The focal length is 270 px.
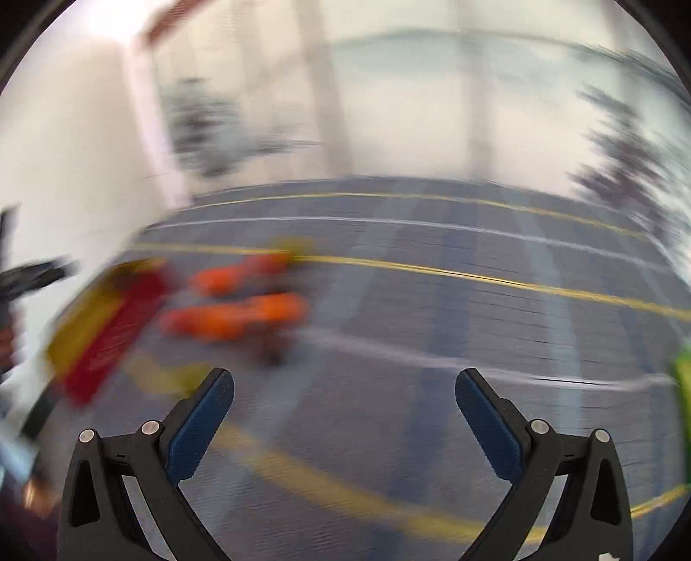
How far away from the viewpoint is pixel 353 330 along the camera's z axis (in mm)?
219

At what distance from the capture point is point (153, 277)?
29.7 cm

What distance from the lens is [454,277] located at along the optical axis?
0.249 m

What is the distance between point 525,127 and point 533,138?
0.038 m

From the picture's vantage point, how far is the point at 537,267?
9.37 inches

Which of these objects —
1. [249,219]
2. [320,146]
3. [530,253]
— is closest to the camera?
[530,253]

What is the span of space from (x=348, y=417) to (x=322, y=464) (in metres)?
0.036

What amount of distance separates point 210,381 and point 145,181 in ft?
6.952

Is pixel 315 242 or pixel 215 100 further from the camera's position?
pixel 215 100

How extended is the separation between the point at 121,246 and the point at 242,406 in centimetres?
194.3

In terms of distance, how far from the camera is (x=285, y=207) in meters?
0.485

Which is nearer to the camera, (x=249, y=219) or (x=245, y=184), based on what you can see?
(x=249, y=219)

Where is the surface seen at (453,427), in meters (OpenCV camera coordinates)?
(0.067, 0.082, 0.139)

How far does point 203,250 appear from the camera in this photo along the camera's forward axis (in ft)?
1.341

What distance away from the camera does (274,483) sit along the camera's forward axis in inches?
5.00

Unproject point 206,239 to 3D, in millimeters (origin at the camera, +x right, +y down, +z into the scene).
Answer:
(-259, -101, 447)

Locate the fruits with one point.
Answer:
[242, 310]

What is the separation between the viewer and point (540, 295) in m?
0.206

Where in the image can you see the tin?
(107, 328)
